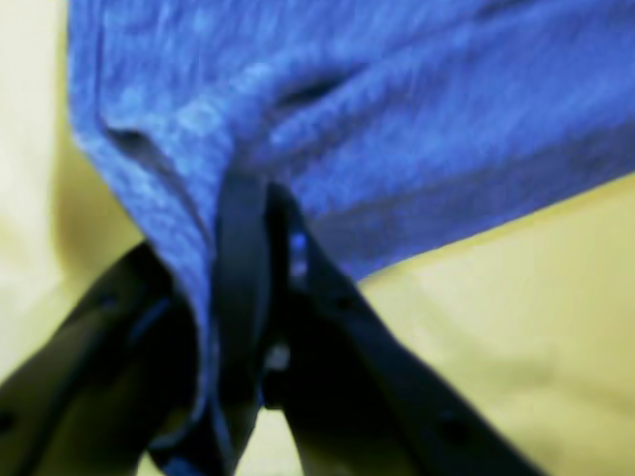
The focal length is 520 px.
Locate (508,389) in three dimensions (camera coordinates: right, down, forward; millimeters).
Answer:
(68, 56, 199)

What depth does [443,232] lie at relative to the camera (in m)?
0.179

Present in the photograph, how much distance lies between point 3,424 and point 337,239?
0.109 meters

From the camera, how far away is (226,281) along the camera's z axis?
9.6 cm

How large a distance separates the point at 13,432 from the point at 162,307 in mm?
34

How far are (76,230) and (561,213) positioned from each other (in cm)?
16.7

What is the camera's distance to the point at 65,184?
140 mm

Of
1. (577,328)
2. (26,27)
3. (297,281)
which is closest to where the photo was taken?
(297,281)

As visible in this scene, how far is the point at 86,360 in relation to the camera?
7.0 cm

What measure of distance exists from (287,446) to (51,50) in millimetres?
142

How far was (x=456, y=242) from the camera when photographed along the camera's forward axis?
186 millimetres

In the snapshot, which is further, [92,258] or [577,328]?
[577,328]

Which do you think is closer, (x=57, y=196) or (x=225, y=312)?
(x=225, y=312)

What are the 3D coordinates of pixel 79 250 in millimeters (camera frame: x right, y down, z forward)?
(-70, 4, 143)

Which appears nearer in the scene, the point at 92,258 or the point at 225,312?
the point at 225,312

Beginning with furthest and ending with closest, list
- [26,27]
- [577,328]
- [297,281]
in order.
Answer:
[577,328] > [26,27] > [297,281]

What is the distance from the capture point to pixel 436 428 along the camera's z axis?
0.217 ft

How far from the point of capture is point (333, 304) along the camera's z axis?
0.288 ft

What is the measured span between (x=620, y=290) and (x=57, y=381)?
0.212 m

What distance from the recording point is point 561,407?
0.681 feet

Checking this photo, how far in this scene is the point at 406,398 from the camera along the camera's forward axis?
0.070 metres

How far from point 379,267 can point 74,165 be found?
0.098 meters

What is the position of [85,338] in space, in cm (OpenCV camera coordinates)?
(-3.6, 1.5, 7.5)
